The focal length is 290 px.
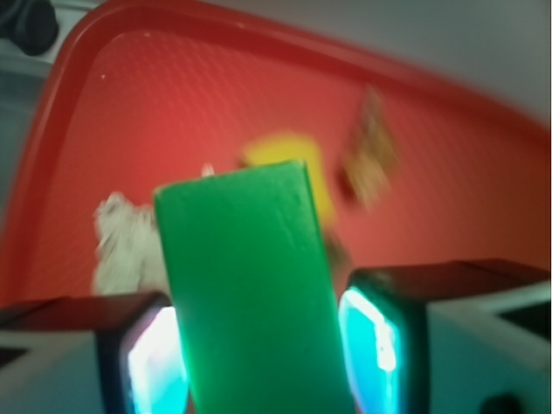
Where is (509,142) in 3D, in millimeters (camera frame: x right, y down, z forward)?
(178, -49, 189)

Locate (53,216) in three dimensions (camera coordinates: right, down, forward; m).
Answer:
(-0.138, 0.004, 0.180)

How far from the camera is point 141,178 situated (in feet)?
0.593

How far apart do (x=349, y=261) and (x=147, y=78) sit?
7.01 inches

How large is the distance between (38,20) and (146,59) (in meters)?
0.085

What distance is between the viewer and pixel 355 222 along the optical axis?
0.601ft

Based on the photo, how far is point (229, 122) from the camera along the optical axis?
18.3 centimetres

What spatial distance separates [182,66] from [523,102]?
252mm

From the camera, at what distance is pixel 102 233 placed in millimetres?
176

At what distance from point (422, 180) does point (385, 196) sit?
0.028 meters

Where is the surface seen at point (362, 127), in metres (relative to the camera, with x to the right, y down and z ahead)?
(0.065, -0.054, 0.183)

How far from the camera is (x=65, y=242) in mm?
179

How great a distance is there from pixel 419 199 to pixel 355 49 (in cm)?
10.6

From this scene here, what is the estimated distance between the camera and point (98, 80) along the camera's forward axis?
0.182 m

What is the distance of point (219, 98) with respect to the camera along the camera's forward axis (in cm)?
18.4

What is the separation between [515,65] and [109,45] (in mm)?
300

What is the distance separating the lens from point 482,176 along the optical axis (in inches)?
7.38

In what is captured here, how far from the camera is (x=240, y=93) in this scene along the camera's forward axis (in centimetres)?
18.4
